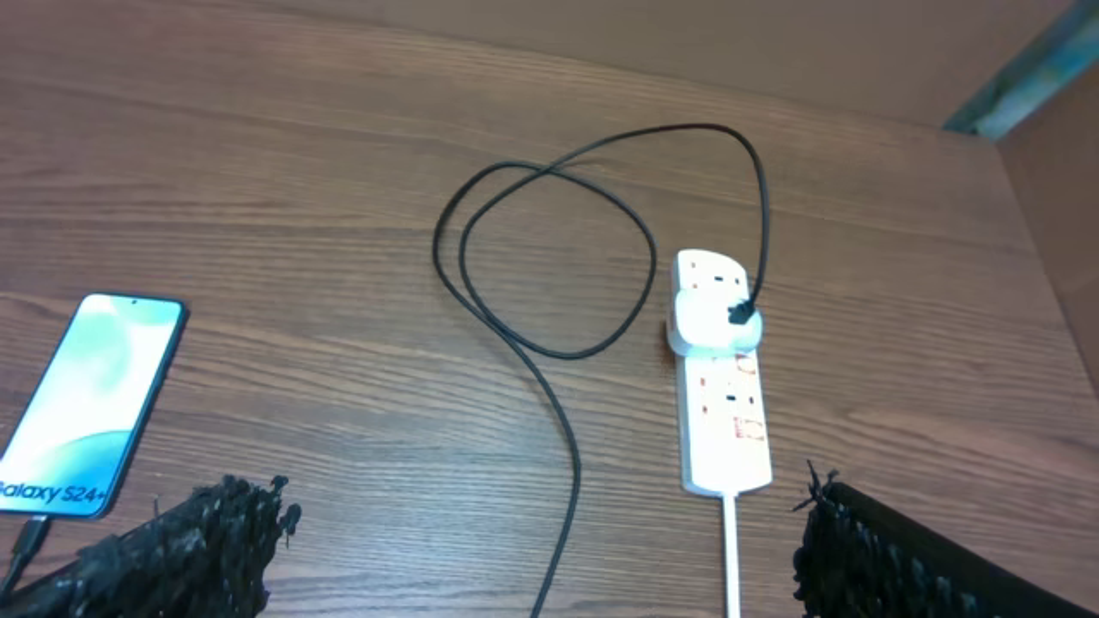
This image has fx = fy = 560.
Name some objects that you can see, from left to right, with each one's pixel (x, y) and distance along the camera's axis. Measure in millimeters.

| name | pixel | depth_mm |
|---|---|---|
| smartphone | [69, 454] | 370 |
| white power adapter | [723, 431] | 418 |
| white power strip | [723, 430] | 418 |

